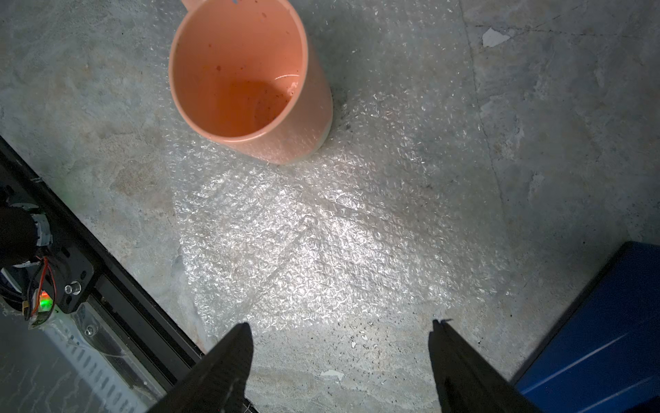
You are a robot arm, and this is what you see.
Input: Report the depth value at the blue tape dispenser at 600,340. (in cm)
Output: 15.4 cm
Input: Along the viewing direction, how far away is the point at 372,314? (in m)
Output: 0.218 m
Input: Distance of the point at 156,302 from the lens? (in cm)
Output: 26.1 cm
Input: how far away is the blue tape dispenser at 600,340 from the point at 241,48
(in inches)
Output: 12.4 in
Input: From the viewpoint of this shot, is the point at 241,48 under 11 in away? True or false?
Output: true
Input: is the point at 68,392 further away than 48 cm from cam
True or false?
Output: false
